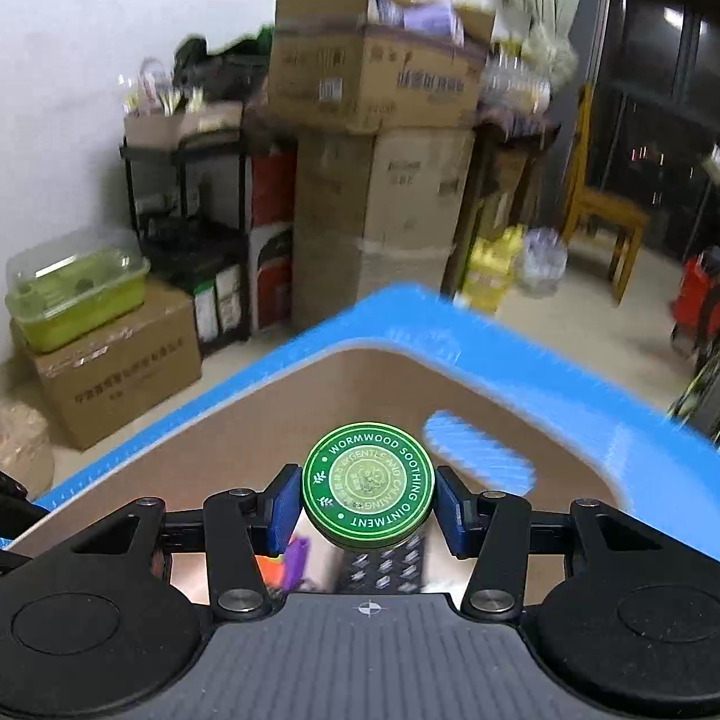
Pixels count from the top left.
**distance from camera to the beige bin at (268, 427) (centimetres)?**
About 24.7 cm.

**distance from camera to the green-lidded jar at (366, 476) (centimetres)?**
About 12.5 cm.

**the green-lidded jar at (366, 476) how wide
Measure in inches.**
1.5 in

